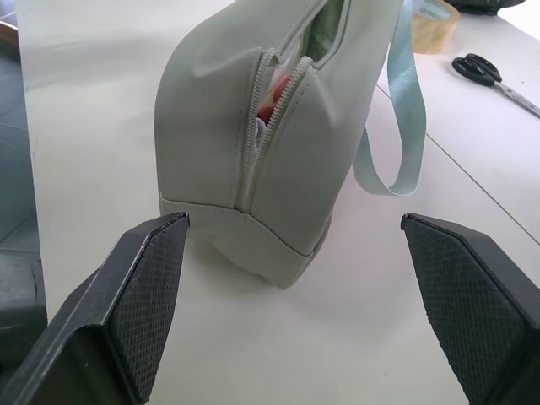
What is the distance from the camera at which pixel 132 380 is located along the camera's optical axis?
2.44 inches

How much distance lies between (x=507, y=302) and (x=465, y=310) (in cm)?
1.2

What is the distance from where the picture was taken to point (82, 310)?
5.8cm

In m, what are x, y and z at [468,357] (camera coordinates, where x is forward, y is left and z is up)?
(0.070, -0.043, -0.033)

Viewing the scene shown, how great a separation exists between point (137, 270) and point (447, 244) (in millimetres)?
70

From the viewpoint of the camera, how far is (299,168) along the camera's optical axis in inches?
5.70

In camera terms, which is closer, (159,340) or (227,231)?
(159,340)

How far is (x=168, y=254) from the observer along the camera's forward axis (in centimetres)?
8.3

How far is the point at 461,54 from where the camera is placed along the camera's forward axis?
0.493m

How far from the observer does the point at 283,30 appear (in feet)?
0.443

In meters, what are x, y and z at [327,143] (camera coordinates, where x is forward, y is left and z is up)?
(0.135, -0.025, 0.024)

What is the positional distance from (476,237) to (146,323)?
74mm

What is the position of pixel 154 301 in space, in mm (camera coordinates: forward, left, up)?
(72, 24, -22)

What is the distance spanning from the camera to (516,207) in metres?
0.308

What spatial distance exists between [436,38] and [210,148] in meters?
0.489

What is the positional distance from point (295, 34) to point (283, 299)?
0.491ft

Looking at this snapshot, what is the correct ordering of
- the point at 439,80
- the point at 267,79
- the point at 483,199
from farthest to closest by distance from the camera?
the point at 439,80 > the point at 483,199 > the point at 267,79

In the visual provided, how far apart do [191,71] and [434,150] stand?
293 millimetres

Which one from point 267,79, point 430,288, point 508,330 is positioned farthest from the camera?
point 267,79

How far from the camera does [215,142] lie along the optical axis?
148 mm

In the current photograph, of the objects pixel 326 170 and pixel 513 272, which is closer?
pixel 513 272

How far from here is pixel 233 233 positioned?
0.175 metres
